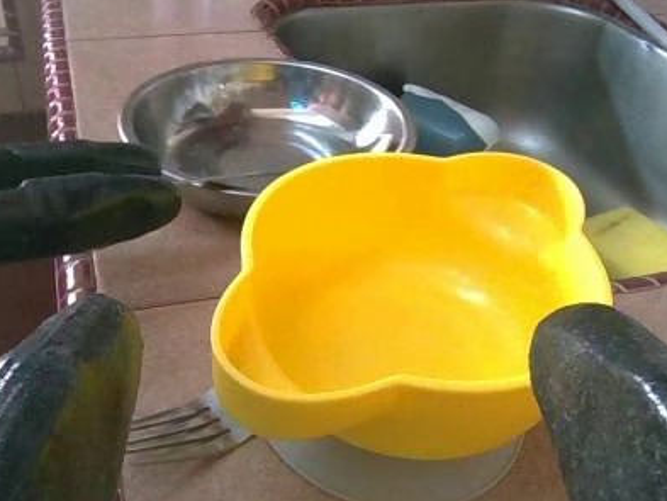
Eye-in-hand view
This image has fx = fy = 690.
Point (260, 267) has a depth from the camera of 199 millimetres.
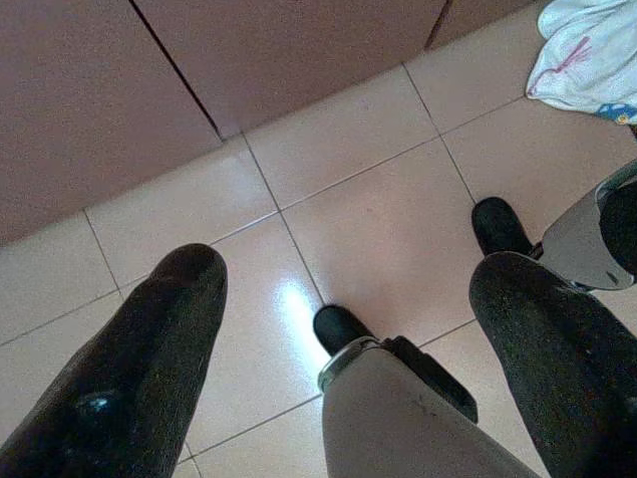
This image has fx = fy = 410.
Point (110, 212) has a depth from the camera of 671 millimetres.
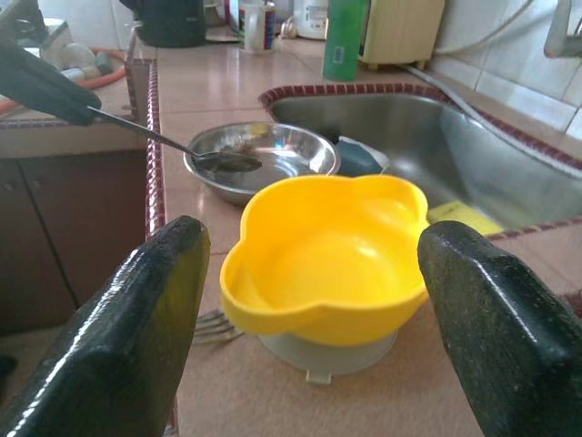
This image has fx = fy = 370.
Point (398, 158) has a depth from the camera of 706 millimetres.
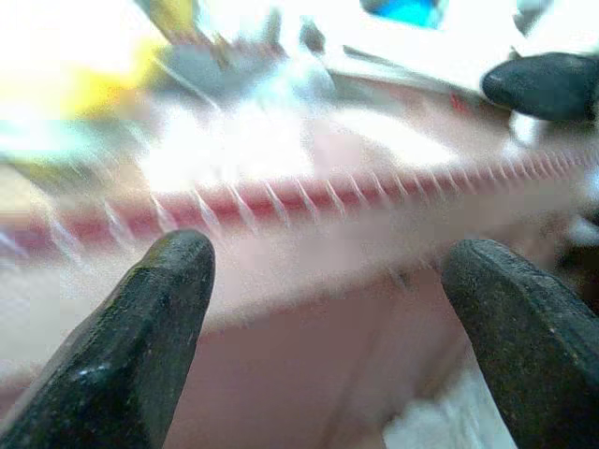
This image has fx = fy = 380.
Point (11, 267) has a depth from the camera of 144 millimetres.
